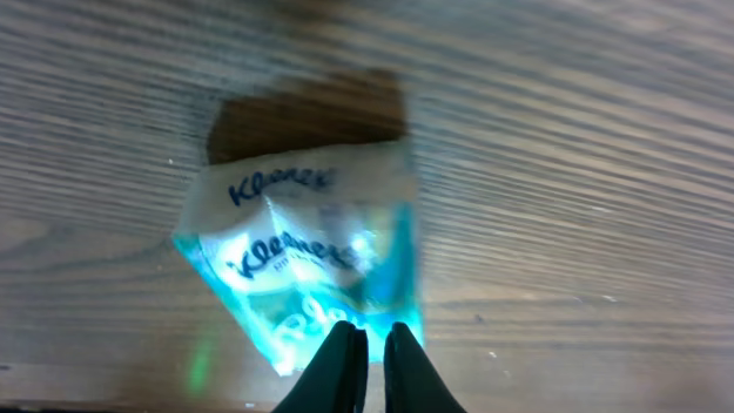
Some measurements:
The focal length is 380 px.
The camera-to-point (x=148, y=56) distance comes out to 0.077 m.
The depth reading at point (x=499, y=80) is 0.082 m.
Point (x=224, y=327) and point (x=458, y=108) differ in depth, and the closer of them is point (x=458, y=108).
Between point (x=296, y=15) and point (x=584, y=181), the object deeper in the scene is point (x=584, y=181).
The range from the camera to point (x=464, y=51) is 0.077 m.
